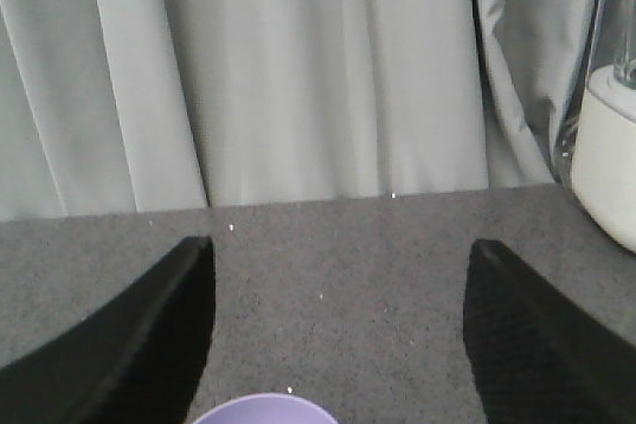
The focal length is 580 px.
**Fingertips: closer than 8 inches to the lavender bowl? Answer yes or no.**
No.

